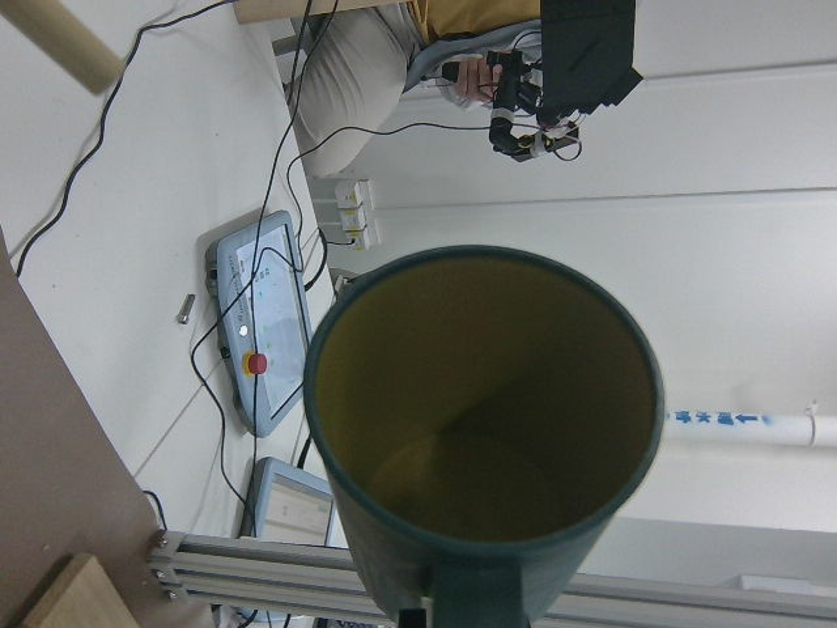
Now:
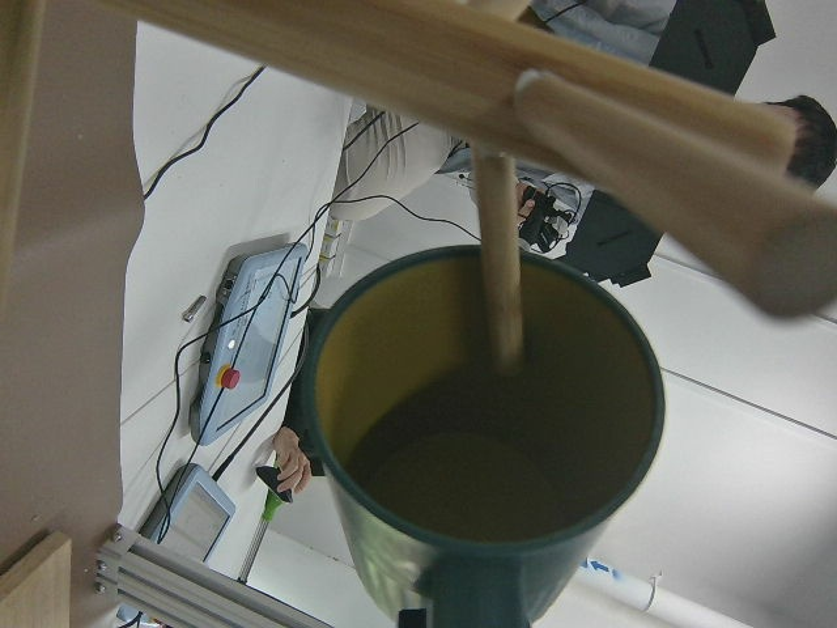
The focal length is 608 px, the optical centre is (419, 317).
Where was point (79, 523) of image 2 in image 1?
[106, 540]
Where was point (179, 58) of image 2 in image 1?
[24, 59]
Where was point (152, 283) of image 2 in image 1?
[120, 296]
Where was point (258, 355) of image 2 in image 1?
[285, 333]
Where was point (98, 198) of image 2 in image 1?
out of view
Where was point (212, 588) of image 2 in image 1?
[265, 559]
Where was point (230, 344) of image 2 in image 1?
[242, 331]
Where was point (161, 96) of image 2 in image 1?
[23, 105]
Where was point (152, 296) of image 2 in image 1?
[127, 309]
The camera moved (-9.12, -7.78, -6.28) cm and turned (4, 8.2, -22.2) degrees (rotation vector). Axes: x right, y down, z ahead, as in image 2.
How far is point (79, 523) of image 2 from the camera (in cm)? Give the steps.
Same point in image 1: (106, 540)
Lens distortion: small
With the camera's turn undone = (106, 540) rotated by (-4, -8.2, 22.2) degrees = (-101, 442)
Parallax in x = -101 − 79 = -180 px
Pixels from centre = -101 − 419 = -520 px
Depth = (focal length × move right − pixels from centre × move ahead) ÷ parallax = (608 × (-9.12) − (-520) × (-6.28)) ÷ (-180) = (-5544.96 − 3265.6) ÷ (-180) = -8810.56 ÷ (-180) = 48.9 cm
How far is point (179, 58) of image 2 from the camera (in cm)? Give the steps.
Same point in image 1: (24, 59)
Lens distortion: small
With the camera's turn undone = (24, 59) rotated by (-4, -8.2, 22.2) degrees = (40, -68)
Parallax in x = 40 − 179 = -139 px
Pixels from centre = 40 − 419 = -379 px
Depth = (focal length × move right − pixels from centre × move ahead) ÷ parallax = (608 × (-9.12) − (-379) × (-6.28)) ÷ (-139) = (-5544.96 − 2380.12) ÷ (-139) = -7925.08 ÷ (-139) = 57.0 cm
